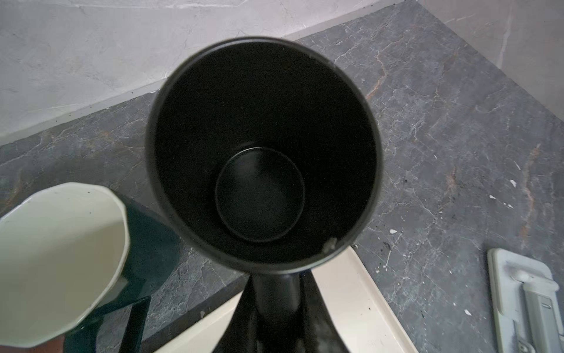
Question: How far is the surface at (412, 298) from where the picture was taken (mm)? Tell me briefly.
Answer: 221 millimeters.

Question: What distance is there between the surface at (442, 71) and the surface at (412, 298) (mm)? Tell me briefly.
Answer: 371 millimeters

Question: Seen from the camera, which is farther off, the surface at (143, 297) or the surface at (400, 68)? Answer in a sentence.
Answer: The surface at (400, 68) is further.

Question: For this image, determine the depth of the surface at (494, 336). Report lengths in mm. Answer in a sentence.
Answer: It's 213 millimeters away.

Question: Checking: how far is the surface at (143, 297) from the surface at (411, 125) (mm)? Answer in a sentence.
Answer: It comes to 392 millimeters.

